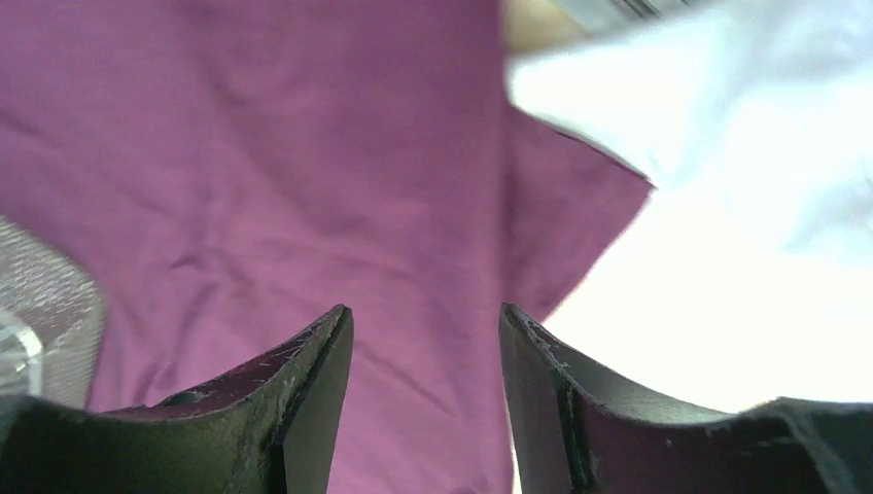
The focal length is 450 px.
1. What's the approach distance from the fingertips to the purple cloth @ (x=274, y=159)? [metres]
~0.133 metres
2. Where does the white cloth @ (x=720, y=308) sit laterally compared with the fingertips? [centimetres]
15.6 centimetres to the right
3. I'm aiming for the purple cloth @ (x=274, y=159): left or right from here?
Left
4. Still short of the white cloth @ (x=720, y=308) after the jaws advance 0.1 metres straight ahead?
No
